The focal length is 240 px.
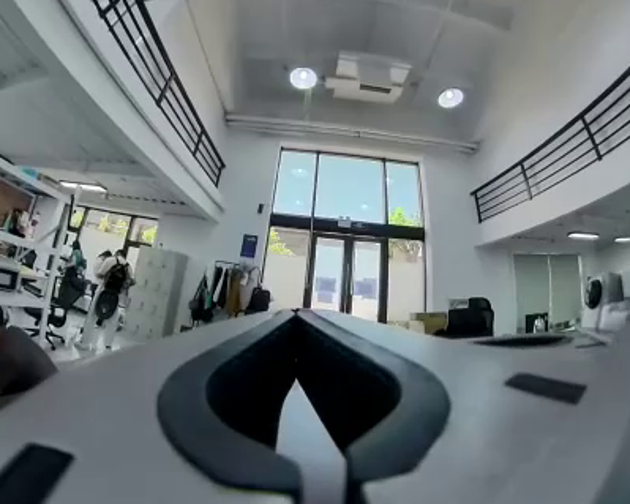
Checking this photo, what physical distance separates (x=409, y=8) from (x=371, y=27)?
0.818 meters

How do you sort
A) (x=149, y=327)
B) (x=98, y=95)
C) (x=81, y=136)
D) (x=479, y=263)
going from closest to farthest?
(x=98, y=95), (x=81, y=136), (x=149, y=327), (x=479, y=263)

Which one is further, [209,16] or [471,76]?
[471,76]

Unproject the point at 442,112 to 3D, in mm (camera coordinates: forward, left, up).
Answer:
(5206, -3494, 3477)

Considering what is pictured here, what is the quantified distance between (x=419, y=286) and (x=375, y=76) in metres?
4.442

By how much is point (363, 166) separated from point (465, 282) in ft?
11.604

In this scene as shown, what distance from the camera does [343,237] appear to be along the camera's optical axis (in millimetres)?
5230

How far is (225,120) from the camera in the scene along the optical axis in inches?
183.40

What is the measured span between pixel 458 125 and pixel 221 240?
6.543m

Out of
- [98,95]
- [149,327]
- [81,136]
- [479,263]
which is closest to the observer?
[98,95]

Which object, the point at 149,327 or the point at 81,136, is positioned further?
the point at 149,327

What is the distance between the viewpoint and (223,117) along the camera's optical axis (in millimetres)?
4524

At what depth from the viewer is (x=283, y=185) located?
5249mm

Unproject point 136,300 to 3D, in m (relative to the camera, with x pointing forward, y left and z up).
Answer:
(4.001, 3.382, -1.114)

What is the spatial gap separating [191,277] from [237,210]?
5.451ft

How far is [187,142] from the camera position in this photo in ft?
10.792

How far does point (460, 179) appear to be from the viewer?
209.23 inches

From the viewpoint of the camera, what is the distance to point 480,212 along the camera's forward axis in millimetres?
5079

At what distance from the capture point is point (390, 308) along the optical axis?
512.9cm

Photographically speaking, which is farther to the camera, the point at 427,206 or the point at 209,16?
the point at 427,206

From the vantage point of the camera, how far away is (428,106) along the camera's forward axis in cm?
513.3

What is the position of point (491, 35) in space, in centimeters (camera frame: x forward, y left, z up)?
(294.5, -377.6, 404.2)

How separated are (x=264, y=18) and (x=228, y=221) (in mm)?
4249
